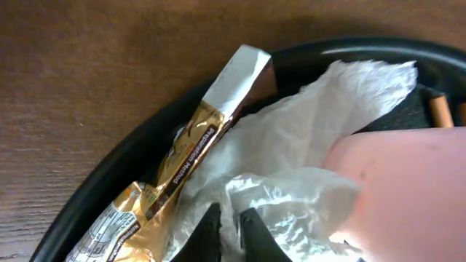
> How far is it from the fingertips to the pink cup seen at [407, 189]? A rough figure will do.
6cm
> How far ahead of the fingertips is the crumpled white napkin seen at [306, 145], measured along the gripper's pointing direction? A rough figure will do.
3cm
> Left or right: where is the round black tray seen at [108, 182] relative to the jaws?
left
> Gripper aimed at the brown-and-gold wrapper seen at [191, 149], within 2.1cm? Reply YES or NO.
NO
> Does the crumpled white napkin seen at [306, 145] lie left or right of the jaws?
right
